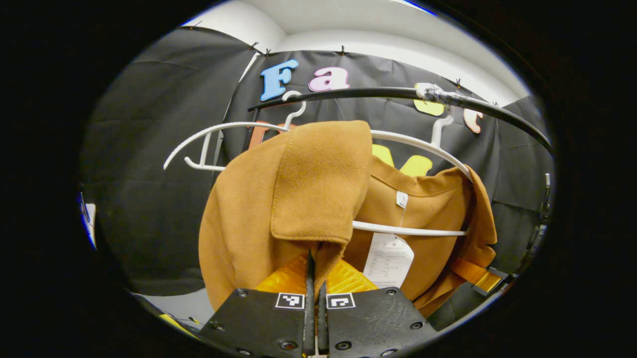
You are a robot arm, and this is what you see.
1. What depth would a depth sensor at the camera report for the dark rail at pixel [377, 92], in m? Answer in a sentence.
It's 0.158 meters away.
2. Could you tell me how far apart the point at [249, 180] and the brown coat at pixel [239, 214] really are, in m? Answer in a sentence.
The distance is about 0.027 meters.
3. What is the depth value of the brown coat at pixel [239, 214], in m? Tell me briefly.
0.095 meters or so.
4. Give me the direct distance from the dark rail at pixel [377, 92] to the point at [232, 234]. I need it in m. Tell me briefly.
About 0.220 meters.
